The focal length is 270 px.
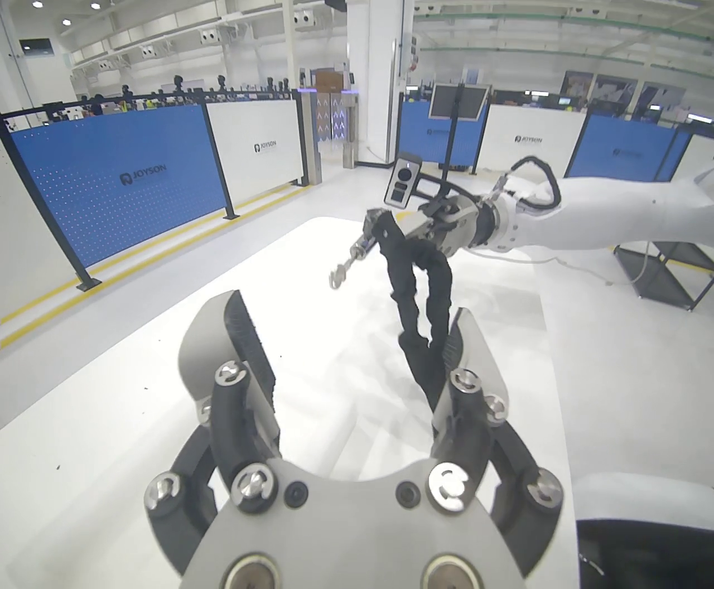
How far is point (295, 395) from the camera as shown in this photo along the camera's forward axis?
0.293 m

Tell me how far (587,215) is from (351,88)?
4.720m

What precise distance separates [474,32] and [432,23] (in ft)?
2.020

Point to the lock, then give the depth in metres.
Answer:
(438, 278), 0.259 metres

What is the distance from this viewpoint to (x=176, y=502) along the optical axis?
6.5cm

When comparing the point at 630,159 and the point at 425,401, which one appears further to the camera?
the point at 630,159

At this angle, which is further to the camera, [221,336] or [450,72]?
[450,72]

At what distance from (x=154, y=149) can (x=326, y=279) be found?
91.21 inches

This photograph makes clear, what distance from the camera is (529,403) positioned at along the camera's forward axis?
0.299 m

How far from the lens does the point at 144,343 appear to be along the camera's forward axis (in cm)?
37.5

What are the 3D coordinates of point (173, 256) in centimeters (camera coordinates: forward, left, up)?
(218.3, 145.0, 37.2)

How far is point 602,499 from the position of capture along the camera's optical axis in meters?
0.575

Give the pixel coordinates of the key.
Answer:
(342, 269)

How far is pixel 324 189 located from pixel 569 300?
282.5 centimetres

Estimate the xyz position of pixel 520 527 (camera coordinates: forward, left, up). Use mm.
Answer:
(59, -41, -54)

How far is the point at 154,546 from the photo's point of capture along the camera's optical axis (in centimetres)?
18.6

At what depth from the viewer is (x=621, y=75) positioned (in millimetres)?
3054

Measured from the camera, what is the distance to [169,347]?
1.211 ft

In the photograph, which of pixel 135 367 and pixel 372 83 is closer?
pixel 135 367
